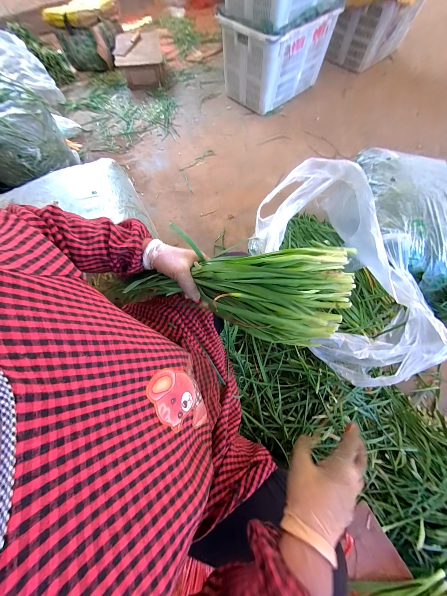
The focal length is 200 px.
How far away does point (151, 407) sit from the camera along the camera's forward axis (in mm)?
223

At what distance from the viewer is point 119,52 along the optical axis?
1293mm

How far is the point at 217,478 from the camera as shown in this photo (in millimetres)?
348

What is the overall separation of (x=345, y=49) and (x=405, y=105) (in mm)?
600

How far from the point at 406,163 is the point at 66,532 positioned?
1.16 meters

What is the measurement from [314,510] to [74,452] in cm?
25.5

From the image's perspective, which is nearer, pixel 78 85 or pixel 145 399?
pixel 145 399

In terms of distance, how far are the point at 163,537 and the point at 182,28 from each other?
114.09 inches

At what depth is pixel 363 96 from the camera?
1386 millimetres

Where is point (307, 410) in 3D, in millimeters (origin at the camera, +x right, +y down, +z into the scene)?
(265, 354, 614)

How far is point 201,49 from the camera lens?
157.5 cm

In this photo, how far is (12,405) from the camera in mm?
122

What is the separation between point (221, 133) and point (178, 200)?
0.62m

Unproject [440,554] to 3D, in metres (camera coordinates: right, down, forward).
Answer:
(0.542, 0.640, 0.489)

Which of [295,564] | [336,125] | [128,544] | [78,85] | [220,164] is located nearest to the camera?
[128,544]

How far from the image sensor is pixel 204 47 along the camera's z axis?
1.59 meters

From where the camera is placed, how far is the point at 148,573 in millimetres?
146

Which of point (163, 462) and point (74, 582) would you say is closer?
point (74, 582)

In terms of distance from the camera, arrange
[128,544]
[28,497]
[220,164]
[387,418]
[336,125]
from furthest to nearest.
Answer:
[336,125], [220,164], [387,418], [128,544], [28,497]

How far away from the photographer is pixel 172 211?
1069 mm

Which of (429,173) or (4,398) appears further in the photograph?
(429,173)

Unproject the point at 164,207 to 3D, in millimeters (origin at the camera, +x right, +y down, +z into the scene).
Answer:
(-323, -495, 1072)

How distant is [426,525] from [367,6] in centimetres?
250.0
